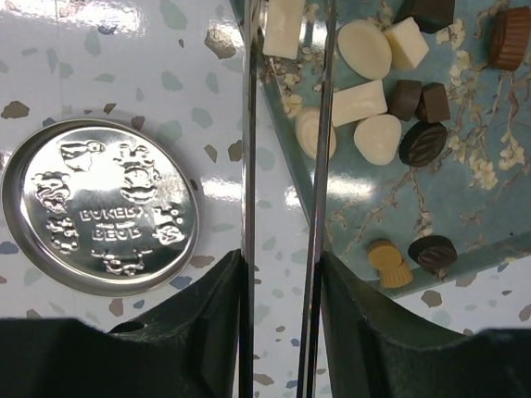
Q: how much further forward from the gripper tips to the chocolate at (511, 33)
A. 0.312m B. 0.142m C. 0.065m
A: B.
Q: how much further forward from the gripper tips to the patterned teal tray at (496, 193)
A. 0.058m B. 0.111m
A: B.
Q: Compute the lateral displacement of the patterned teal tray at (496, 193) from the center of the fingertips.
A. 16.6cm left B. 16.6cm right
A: B.
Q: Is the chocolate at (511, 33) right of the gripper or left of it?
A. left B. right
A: B.
